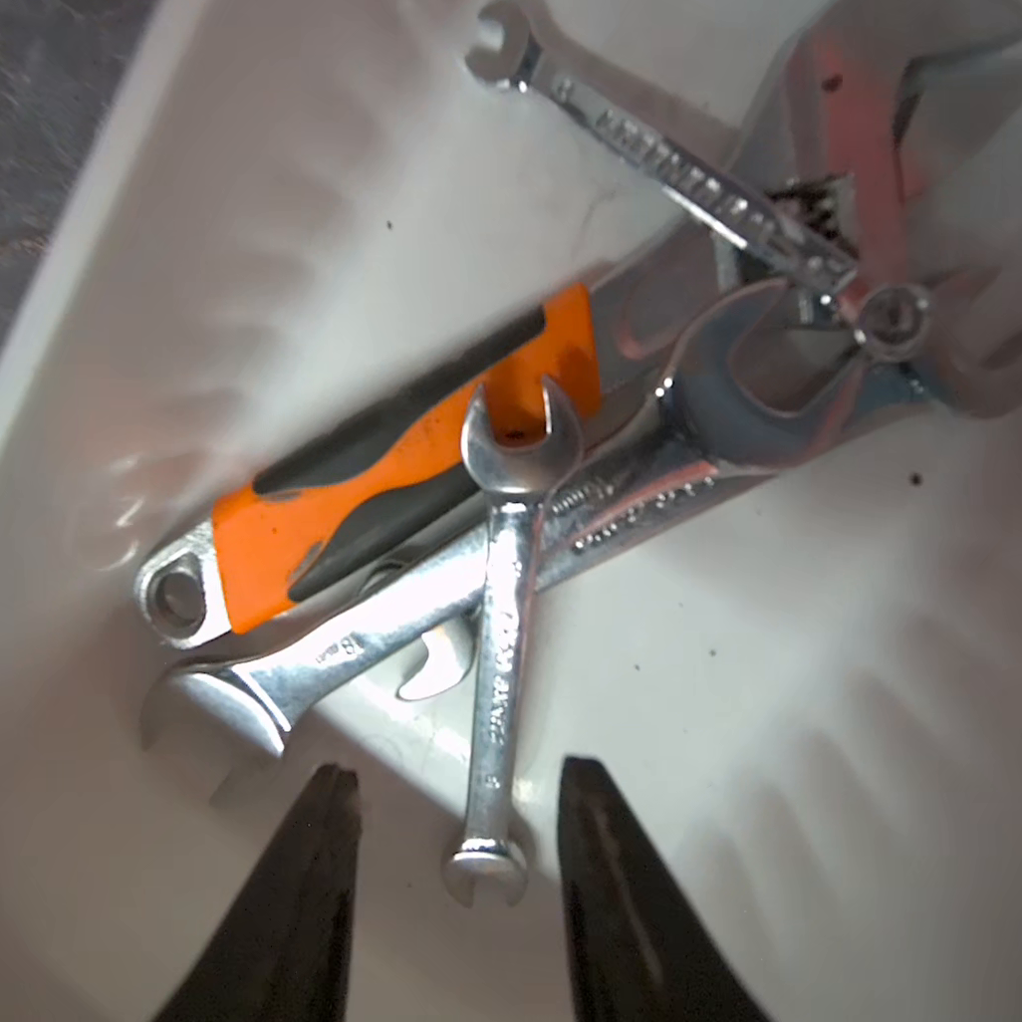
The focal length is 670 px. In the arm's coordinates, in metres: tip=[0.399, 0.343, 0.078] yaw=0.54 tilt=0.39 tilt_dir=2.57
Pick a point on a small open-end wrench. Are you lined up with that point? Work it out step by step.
Small open-end wrench: at (503, 624)
Spot straight below the gripper: (494, 644)
Error right in the image ≈ 0.002 m
Error up in the image ≈ 0.005 m
Image right, in the arm's axes = (cos(yaw), sin(yaw)) = (cos(0.54), sin(0.54)) = (0.858, 0.514)
Image up, in the arm's axes = (-sin(yaw), cos(yaw)) = (-0.514, 0.858)
Move = error right × image right + error up × image up = 0.002 × (0.858, 0.514) + 0.005 × (-0.514, 0.858) = (-0.001, 0.005) m
Target = tip + move = (0.399, 0.343) + (-0.001, 0.005) = (0.398, 0.348) m
Distance to move = √((-0.001)² + 0.005²) = 0.005 m
Lined up (within 0.02 m)? 0.005 < 0.02, so yes
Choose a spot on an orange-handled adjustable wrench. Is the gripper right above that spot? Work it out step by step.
Orange-handled adjustable wrench: at (364, 499)
Spot straight below the gripper: (494, 644)
Error right in the image ≈ -0.027 m
Error up in the image ≈ 0.030 m
Image right, in the arm's axes = (cos(yaw), sin(yaw)) = (cos(0.54), sin(0.54)) = (0.858, 0.514)
Image up, in the arm's axes = (-sin(yaw), cos(yaw)) = (-0.514, 0.858)
Move = error right × image right + error up × image up = -0.027 × (0.858, 0.514) + 0.030 × (-0.514, 0.858) = (-0.039, 0.012) m
Target = tip + move = (0.399, 0.343) + (-0.039, 0.012) = (0.360, 0.355) m
Distance to move = √((-0.039)² + 0.012²) = 0.041 m
Lined up (within 0.02 m)? 0.041 ≥ 0.02, so no
